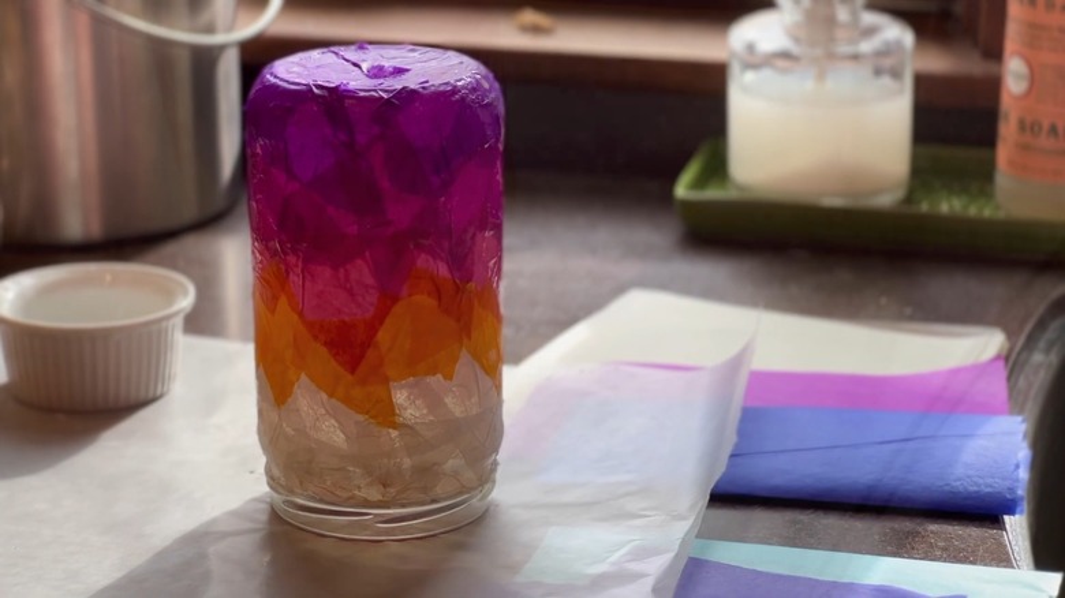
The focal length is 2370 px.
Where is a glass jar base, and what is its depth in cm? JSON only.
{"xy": [382, 516], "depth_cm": 79.3}
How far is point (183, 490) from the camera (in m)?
0.831
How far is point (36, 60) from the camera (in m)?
1.038
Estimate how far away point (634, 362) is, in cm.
94.5
